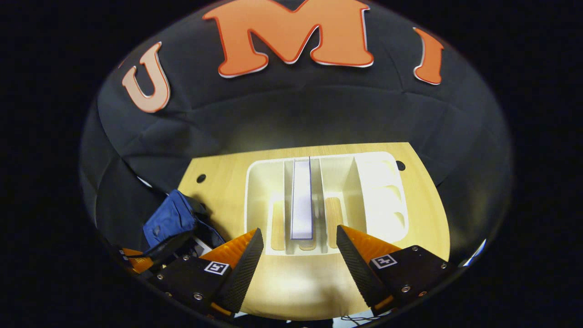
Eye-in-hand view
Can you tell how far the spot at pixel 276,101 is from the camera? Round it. approx. 34 cm
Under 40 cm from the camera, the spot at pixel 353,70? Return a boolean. true
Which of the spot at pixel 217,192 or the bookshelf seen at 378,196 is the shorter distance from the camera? the bookshelf seen at 378,196
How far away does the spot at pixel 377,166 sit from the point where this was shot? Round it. approx. 28 cm
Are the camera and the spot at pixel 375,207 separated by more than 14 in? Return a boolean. false
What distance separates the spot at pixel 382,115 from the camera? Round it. approx. 36 cm
